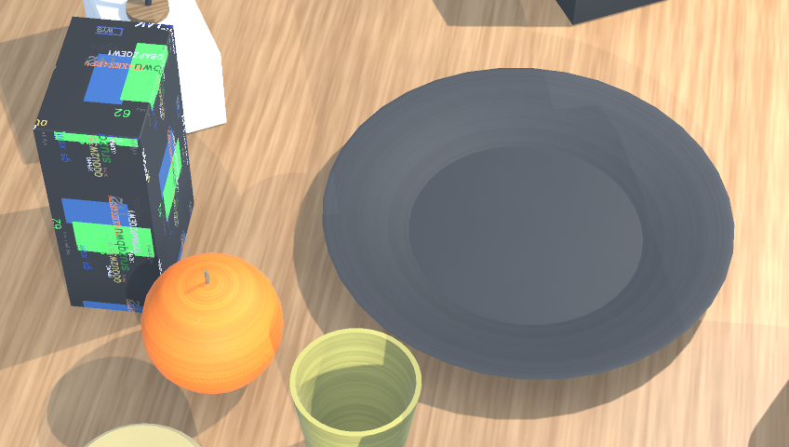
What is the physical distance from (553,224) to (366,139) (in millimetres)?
137

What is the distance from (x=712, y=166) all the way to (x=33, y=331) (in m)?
0.449

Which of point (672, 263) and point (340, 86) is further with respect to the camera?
point (340, 86)

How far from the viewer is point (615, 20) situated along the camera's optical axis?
1233 mm

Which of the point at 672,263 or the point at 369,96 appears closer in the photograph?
the point at 672,263

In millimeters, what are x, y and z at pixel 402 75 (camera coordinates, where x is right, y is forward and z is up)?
(6, 1192, 104)

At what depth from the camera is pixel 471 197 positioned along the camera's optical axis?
1113 mm

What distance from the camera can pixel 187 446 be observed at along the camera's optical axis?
94.7 centimetres

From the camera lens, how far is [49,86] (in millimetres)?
955

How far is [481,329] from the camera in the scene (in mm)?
1037

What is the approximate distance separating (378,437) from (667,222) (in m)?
0.288

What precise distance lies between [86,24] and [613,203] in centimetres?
36.3

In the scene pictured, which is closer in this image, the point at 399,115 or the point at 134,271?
the point at 134,271

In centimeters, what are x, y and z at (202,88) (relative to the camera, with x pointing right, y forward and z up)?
(-12.8, 112.5, 9.0)

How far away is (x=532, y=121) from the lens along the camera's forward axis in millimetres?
1151

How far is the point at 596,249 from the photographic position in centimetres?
108.5

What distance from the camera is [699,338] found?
1.045 meters
